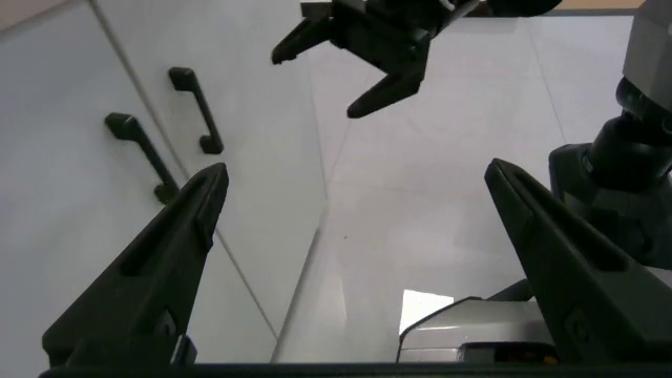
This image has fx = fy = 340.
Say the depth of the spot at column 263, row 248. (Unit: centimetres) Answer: 58.3 cm, roughly.
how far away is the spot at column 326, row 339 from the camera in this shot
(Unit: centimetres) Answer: I'd estimate 81.5 cm.
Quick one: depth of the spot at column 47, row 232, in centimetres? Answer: I'd say 24.4 cm.
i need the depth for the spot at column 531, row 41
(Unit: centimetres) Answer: Estimated at 156.5 cm.
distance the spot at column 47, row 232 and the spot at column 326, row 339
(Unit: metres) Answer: Roughly 0.680 m.
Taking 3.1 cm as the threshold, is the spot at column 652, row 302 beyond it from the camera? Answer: Yes.
